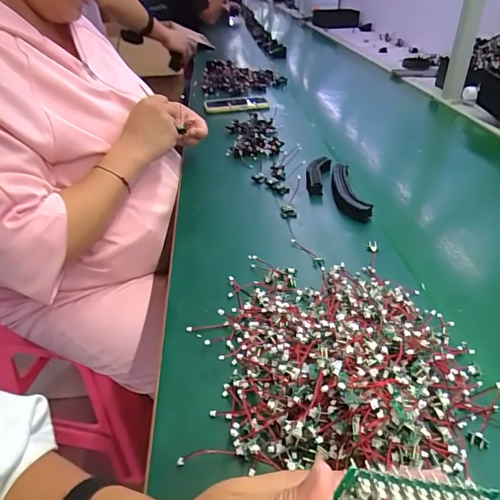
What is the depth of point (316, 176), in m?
0.690
